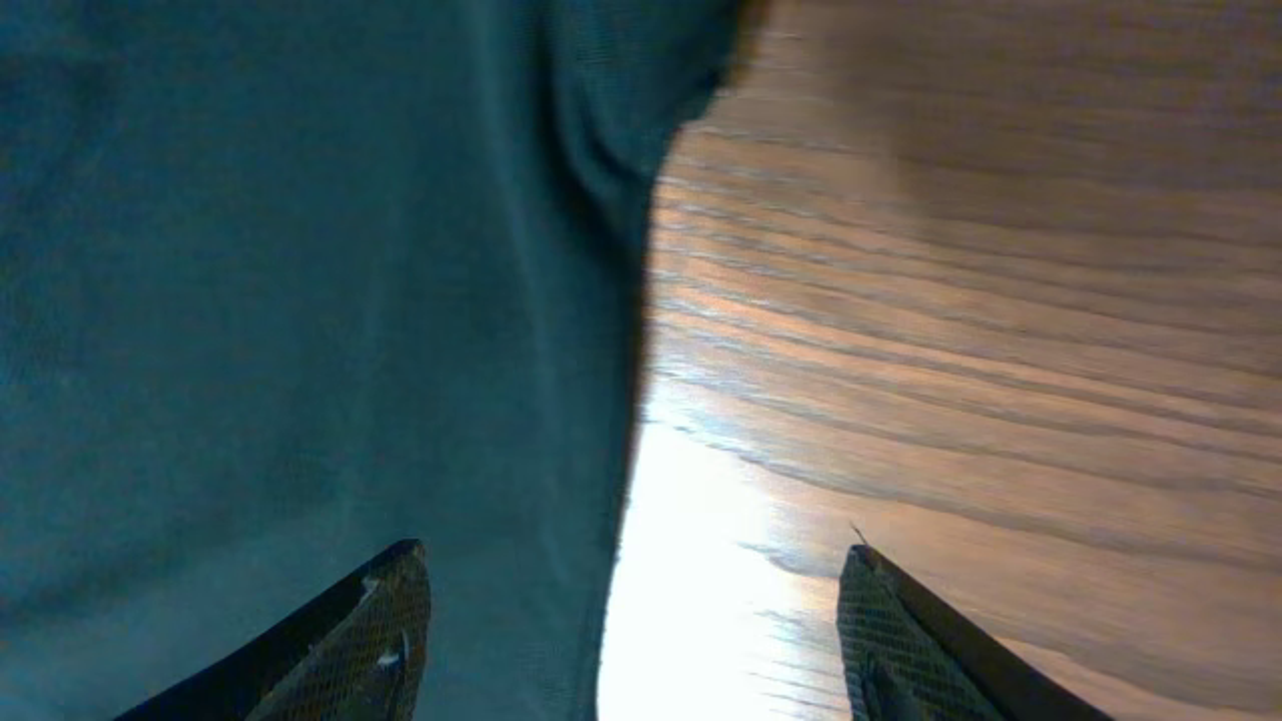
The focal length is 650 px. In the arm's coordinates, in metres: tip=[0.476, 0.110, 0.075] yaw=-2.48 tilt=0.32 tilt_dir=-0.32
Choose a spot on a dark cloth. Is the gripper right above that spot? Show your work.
Dark cloth: pixel (327, 183)
Going straight down, the gripper lands at: (693, 438)
Offset right in the picture: about -0.105 m
Offset up in the picture: about 0.069 m
Picture right, in the arm's axes = (cos(yaw), sin(yaw)) = (cos(-2.48), sin(-2.48)) = (-0.789, -0.614)
Picture up, in the arm's axes = (-sin(yaw), cos(yaw)) = (0.614, -0.789)
Move = offset right * picture right + offset up * picture up = -0.105 * (-0.789, -0.614) + 0.069 * (0.614, -0.789) = (0.125, 0.010) m
Goal = tip + move = (0.476, 0.110) + (0.125, 0.010) = (0.601, 0.120) m
Distance to move = sqrt(0.125^2 + 0.010^2) = 0.125 m
Lined up (within 0.02 m)? 0.125 >= 0.02, so no
